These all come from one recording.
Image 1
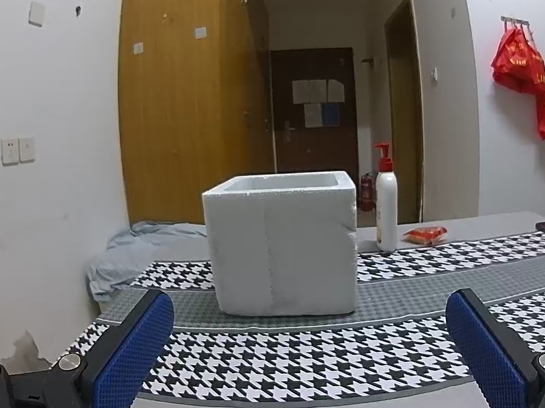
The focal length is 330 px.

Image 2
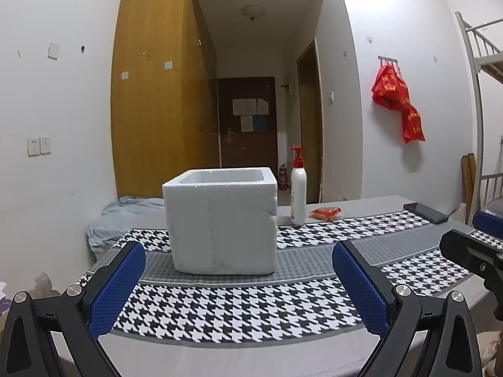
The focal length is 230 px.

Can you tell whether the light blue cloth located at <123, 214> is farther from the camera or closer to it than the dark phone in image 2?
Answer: farther
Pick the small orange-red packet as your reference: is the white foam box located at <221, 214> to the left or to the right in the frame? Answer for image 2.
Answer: left
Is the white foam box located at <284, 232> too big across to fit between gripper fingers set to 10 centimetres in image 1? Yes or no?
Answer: yes
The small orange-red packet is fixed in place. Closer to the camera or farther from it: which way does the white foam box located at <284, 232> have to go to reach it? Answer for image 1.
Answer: farther
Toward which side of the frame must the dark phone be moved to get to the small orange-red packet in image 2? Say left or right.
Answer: left
